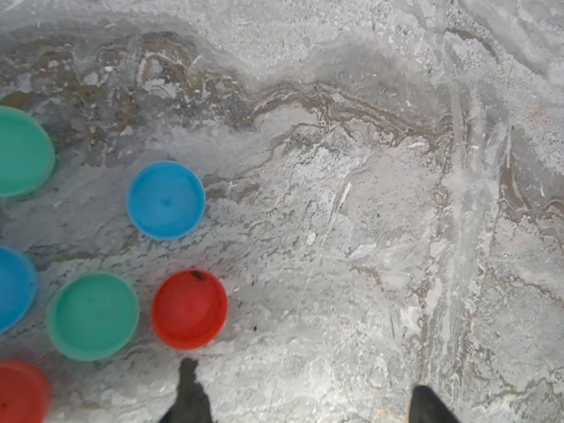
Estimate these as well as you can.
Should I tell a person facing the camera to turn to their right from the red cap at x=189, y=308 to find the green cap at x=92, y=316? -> Yes.
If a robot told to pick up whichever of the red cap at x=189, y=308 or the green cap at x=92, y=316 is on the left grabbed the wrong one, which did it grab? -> The red cap.
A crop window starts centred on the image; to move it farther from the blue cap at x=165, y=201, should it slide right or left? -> Right.
